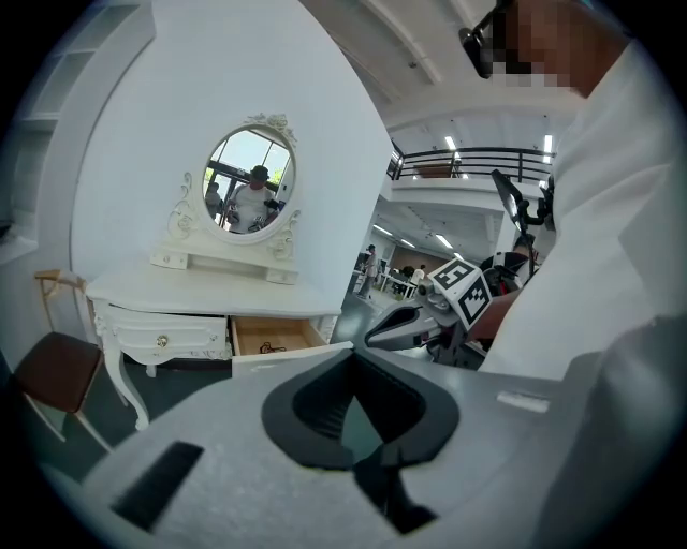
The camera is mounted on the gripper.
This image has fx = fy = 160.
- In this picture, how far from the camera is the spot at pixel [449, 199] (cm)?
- ~254.0 cm.
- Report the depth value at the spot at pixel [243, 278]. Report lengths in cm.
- ~76.0 cm.
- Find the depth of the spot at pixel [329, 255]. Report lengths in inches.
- ~47.9 in.
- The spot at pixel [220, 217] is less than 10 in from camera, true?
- Nope.
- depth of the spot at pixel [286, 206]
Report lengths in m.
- ~0.887 m.
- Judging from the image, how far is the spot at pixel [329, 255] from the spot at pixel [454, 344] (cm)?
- ~107.8 cm.
